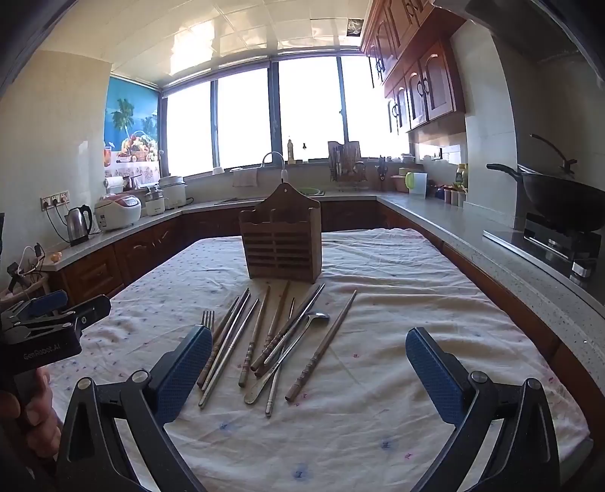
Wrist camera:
Q: How far away from the viewer does the wooden utensil holder at (281, 245) sit in millimetres? Tell me briefly.
A: Looks like 426 mm.
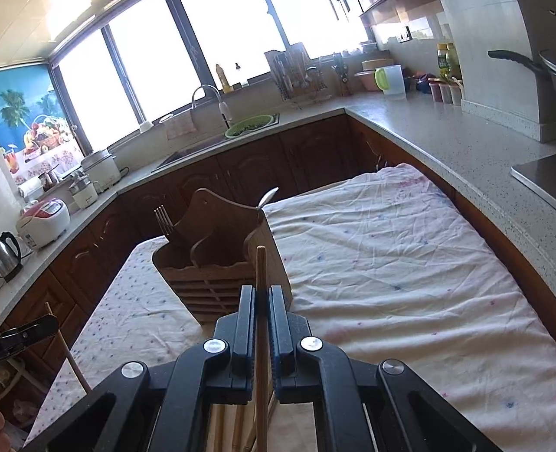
Q: How far away from the viewer does the fork at (165, 219) sit in millimetres? Tell me briefly.
A: Looks like 352 mm.
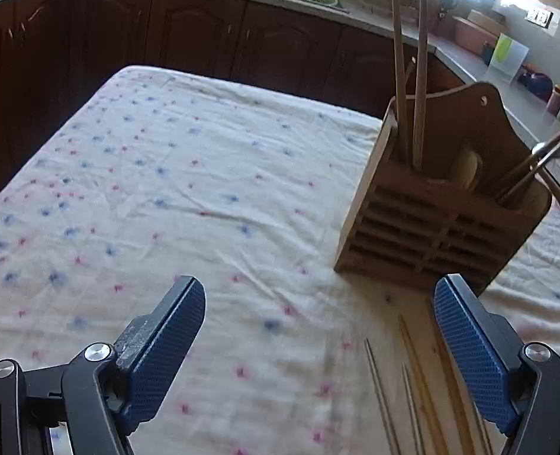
Q: How far away from the viewer does the cloth-covered table at (127, 209) sit in millimetres? Tell me briefly.
A: Looks like 308 mm.
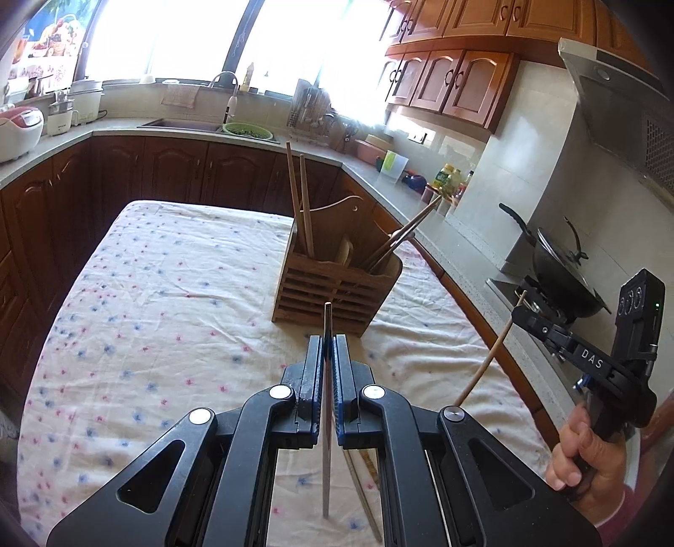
Q: How far away from the viewer does the surface at (407, 168) sit in millimetres? Tell me briefly.
A: Looks like 1622 mm.
